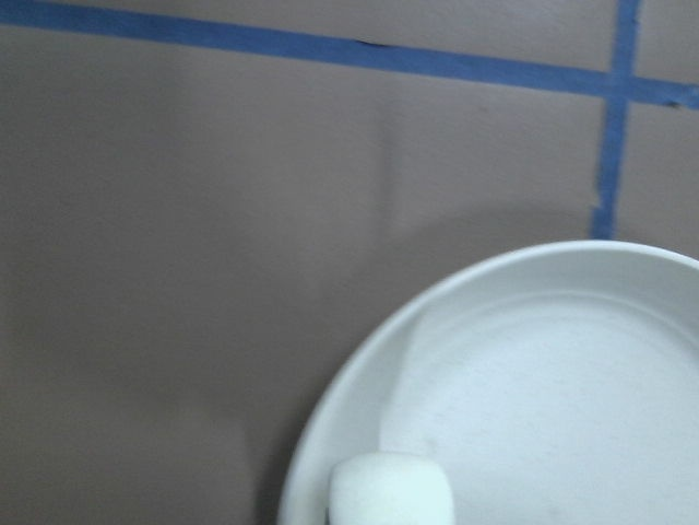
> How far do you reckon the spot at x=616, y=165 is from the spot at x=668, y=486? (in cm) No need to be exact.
Around 13 cm
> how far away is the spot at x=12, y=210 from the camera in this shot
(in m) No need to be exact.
Around 0.18 m
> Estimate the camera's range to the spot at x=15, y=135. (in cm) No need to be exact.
Around 18 cm
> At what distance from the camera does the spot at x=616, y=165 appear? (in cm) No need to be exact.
Around 20 cm
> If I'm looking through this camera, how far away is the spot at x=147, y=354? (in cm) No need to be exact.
Around 18 cm
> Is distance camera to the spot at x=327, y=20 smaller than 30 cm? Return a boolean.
True
